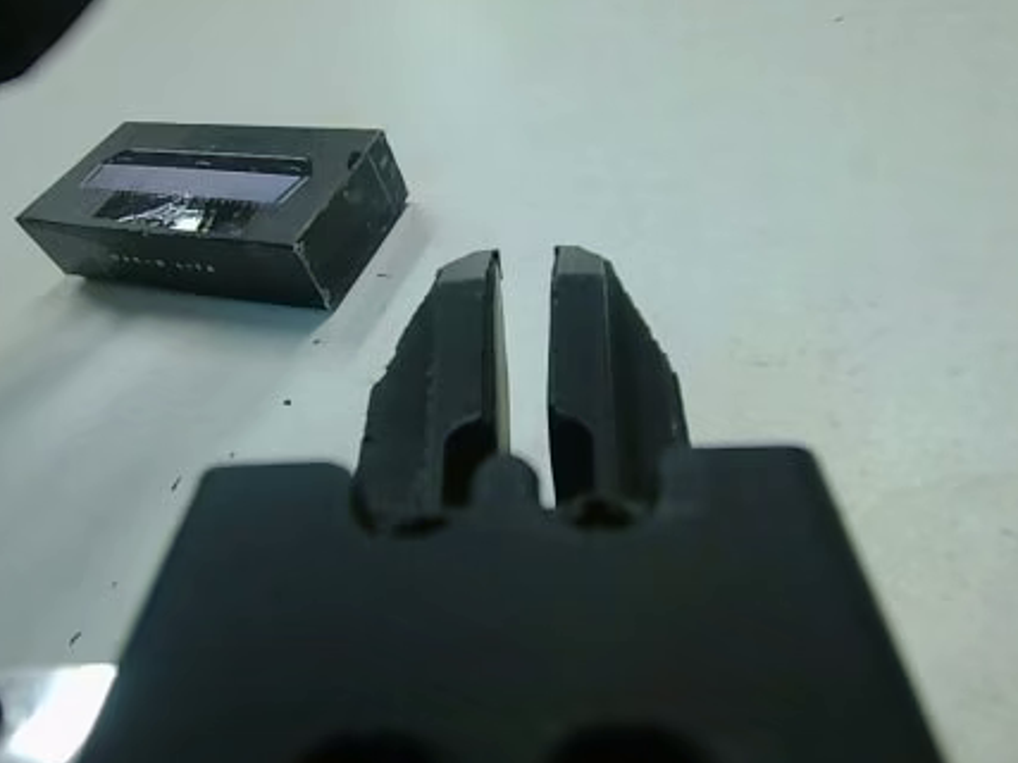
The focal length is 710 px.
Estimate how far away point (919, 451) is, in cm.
13.3
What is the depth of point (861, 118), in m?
0.209
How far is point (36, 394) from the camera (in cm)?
20.6
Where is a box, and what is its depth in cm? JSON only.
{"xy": [227, 211], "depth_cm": 20.8}
